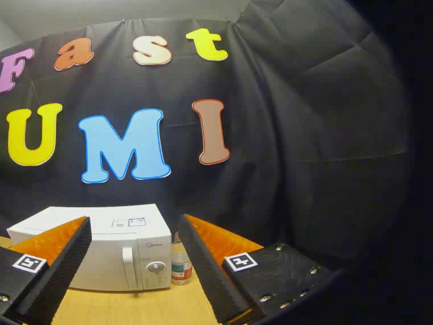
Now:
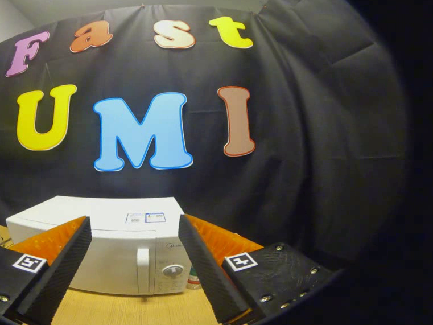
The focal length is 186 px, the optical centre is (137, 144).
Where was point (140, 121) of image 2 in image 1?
[121, 137]
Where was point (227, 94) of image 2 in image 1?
[202, 107]
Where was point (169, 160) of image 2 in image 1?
[149, 171]
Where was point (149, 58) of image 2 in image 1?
[129, 75]
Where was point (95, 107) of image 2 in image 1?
[80, 125]
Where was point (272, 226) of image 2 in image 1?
[253, 227]
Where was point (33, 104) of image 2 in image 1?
[22, 122]
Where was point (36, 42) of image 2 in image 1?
[22, 60]
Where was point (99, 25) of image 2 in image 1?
[81, 42]
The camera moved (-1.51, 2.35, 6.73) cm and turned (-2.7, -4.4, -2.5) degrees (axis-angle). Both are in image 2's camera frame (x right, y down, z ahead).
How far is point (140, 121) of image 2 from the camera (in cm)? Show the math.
Same point in image 1: (121, 137)
Lens distortion: small
With the camera's turn undone = (121, 137) rotated by (2.7, 4.4, 2.5) degrees = (136, 128)
Parallax in y = 128 − 121 = 7 px, too small to triangulate
Estimated depth ≈ 67.2 cm
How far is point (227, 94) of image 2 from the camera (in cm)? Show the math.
Same point in image 1: (202, 107)
Lens distortion: too large to triangulate
Estimated depth ≈ 65.3 cm
